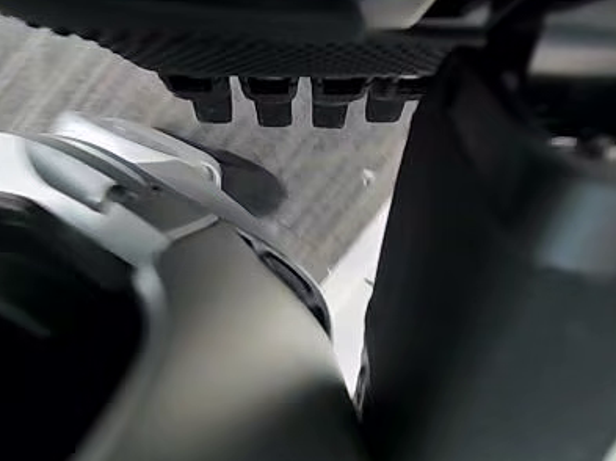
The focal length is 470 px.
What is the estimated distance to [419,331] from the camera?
6.3 centimetres

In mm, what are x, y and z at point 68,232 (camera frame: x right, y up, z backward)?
(-46, 0, -89)

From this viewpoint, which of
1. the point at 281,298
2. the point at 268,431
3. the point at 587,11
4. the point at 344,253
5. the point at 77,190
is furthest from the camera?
the point at 344,253

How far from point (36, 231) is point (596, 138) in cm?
9.0

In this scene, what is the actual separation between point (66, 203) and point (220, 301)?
8.2 cm

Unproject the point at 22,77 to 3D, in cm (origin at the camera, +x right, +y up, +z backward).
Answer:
(-33.0, 17.7, -52.3)

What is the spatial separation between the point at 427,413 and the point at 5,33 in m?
0.623

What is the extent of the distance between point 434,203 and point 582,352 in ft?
0.073

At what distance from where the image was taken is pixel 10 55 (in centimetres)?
51.6

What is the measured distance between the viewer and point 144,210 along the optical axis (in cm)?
10.7

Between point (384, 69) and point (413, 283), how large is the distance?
0.119 ft

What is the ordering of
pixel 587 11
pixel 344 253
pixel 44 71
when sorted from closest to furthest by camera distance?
1. pixel 587 11
2. pixel 44 71
3. pixel 344 253

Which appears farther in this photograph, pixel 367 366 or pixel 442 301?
pixel 367 366

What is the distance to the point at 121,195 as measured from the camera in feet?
0.378

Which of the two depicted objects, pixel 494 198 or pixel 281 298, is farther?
pixel 281 298

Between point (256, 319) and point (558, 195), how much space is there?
5.1cm

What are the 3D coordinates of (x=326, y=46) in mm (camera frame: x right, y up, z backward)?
(3, 27, -67)

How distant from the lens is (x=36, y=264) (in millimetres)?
73

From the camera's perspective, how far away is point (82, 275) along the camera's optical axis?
0.073 meters

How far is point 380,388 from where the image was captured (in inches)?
2.89

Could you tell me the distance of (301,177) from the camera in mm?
615

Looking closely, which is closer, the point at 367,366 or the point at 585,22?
the point at 585,22

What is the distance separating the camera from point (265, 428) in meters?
0.068
